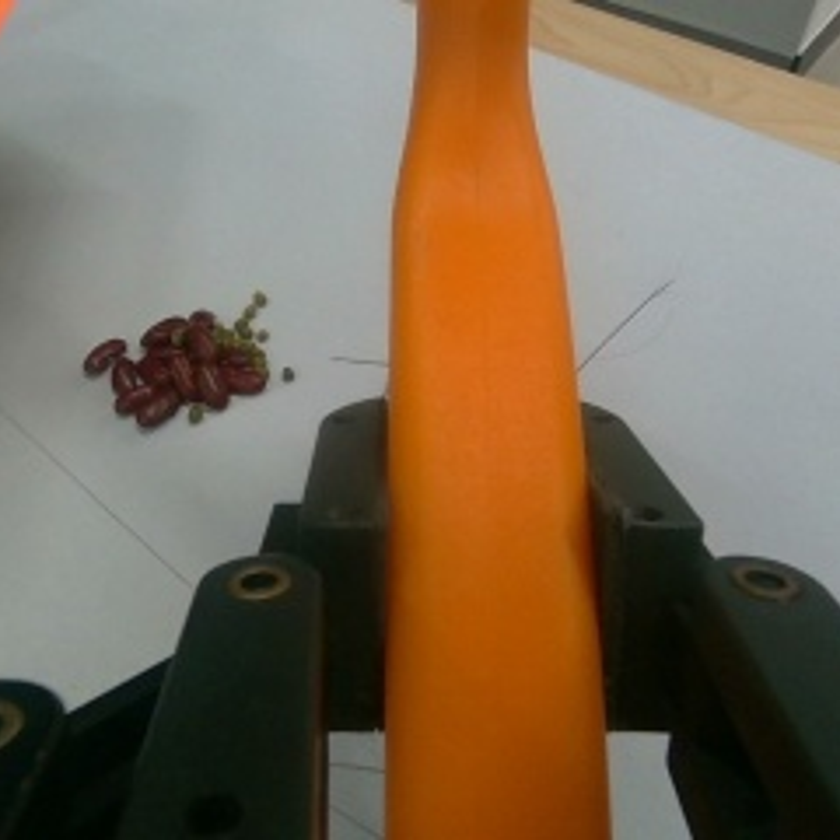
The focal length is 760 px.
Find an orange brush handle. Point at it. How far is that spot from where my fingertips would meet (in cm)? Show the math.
Where the fingertips would meet: pixel (457, 463), depth ≈ 11.2 cm
Orange brush handle: pixel (495, 715), depth ≈ 7.4 cm
Forward = object depth - fingertip depth = 7.4 - 11.2 = -3.8 cm
Right of the fingertips ≈ 0.1 cm
Down from the fingertips ≈ 2.2 cm
Total distance = √(forward² + right² + down²) = √((-3.8)² + 0.1² + 2.2²) = 4.4 cm
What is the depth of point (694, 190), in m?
0.30
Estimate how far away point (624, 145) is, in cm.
32.5
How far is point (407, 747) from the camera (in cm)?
7.5
